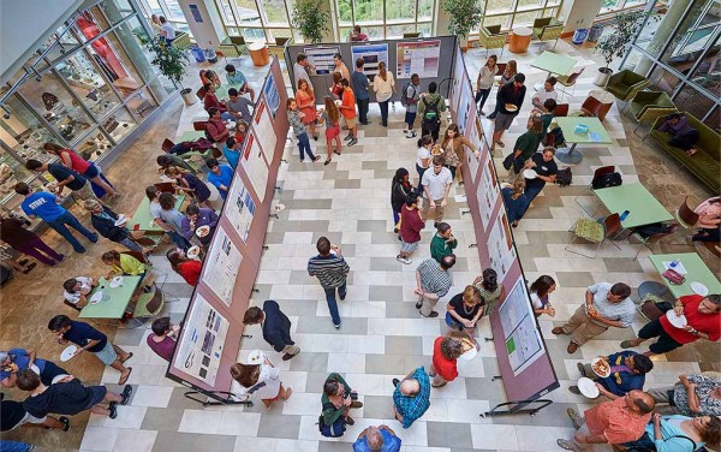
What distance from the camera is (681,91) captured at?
27.3ft

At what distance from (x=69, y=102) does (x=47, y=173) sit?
6.02ft

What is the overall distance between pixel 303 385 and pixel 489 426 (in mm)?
2599

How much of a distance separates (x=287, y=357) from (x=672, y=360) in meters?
5.60

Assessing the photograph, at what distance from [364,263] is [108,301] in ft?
13.6

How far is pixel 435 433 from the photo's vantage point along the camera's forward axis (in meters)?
4.46

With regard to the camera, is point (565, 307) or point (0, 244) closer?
point (565, 307)

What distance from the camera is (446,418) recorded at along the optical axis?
4.56m

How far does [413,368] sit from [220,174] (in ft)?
15.9

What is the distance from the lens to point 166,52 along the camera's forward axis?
928 centimetres

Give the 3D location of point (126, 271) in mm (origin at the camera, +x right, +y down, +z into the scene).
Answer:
(-3805, 734, 5539)

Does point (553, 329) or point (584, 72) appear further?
point (584, 72)

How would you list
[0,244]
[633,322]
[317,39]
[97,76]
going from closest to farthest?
[633,322] < [0,244] < [97,76] < [317,39]

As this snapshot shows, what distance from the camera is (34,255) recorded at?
21.5ft

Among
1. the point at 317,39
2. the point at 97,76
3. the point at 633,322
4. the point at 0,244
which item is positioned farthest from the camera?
the point at 317,39

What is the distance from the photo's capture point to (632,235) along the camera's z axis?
6074 millimetres

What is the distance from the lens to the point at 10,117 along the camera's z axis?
7273 millimetres

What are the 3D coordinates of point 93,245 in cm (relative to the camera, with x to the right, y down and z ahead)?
(-572, 42, 728)

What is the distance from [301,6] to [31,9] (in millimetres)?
7272

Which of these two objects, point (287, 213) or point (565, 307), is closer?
point (565, 307)

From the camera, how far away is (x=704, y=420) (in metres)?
3.23

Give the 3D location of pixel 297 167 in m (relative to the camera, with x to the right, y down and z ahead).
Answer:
(-1.53, -1.41, 8.26)

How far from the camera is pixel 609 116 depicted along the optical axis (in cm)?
885
